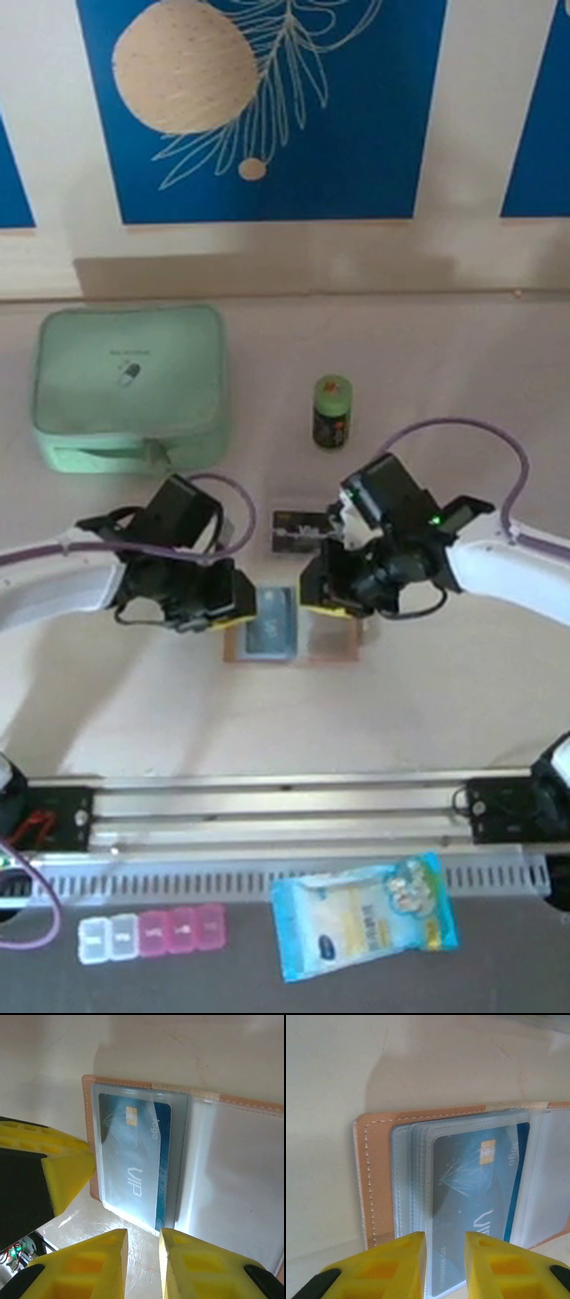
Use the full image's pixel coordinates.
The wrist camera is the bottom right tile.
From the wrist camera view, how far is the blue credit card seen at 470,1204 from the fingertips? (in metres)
0.023
